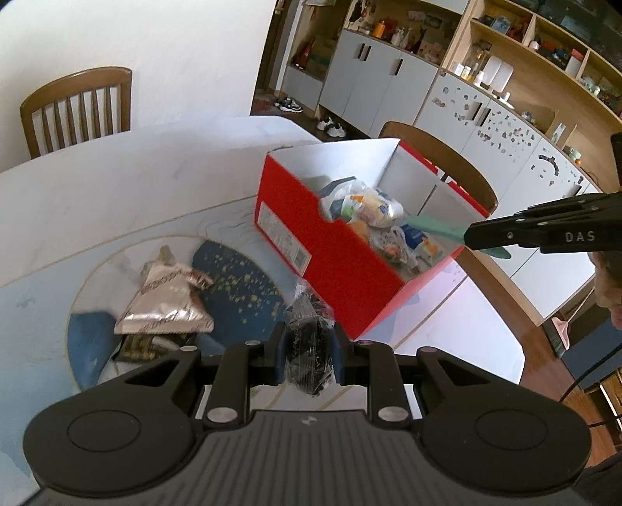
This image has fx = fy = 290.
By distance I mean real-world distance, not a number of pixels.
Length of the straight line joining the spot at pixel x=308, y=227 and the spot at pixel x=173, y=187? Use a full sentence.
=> In the real scene, the spot at pixel x=308, y=227 and the spot at pixel x=173, y=187 are separated by 245 mm, point to point.
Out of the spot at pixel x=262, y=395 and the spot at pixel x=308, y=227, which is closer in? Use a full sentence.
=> Of the spot at pixel x=262, y=395 and the spot at pixel x=308, y=227, the shallower in depth is the spot at pixel x=262, y=395.
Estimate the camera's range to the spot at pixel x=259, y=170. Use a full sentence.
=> From the viewpoint of this photo, the spot at pixel x=259, y=170 is 491 mm away.
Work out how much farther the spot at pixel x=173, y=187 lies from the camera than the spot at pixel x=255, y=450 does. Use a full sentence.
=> Along the optical axis, the spot at pixel x=173, y=187 is offset behind the spot at pixel x=255, y=450 by 355 mm.
